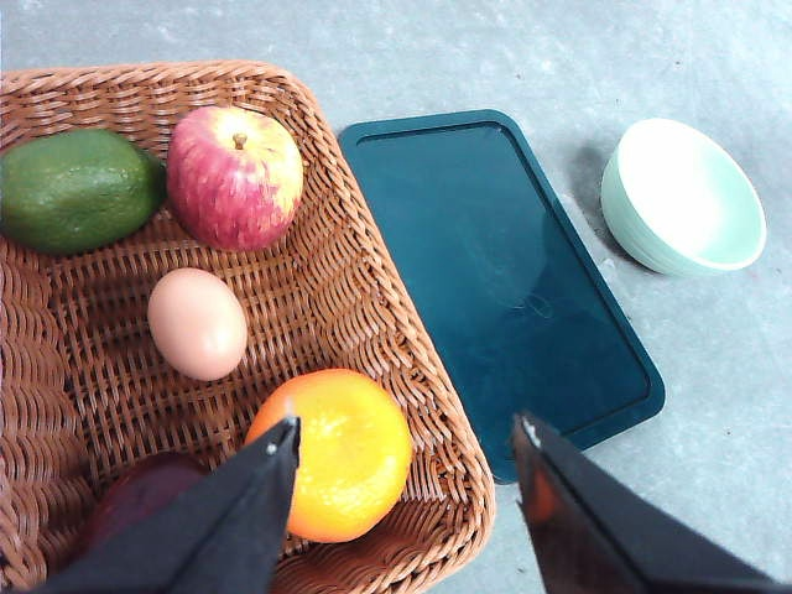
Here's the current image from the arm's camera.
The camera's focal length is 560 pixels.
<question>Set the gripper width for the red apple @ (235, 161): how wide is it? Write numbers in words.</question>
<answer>seven centimetres</answer>
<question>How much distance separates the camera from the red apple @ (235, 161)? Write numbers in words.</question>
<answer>twenty-eight centimetres</answer>
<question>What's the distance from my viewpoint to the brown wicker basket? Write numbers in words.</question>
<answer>twenty-seven centimetres</answer>
